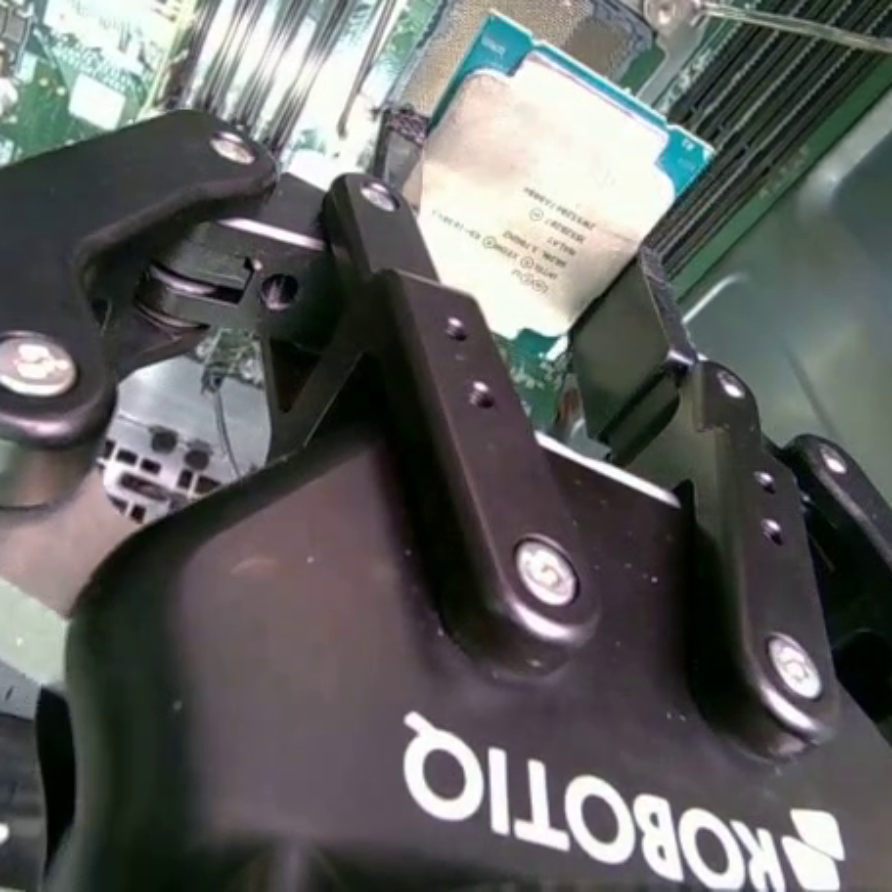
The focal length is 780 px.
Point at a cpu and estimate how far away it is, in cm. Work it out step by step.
Location: (562, 177)
Endpoints: (430, 130), (626, 259)
Apparent size = √((626 − 430)² + (259 − 130)²) = 235 px
Physical size ≈ 4.0 cm
Depth = focal length × physical size ÷ apparent size = 780 × 4.0 ÷ 235 = 13.3 cm
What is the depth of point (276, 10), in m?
0.20
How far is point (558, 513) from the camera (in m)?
0.07
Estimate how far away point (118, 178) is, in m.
0.08
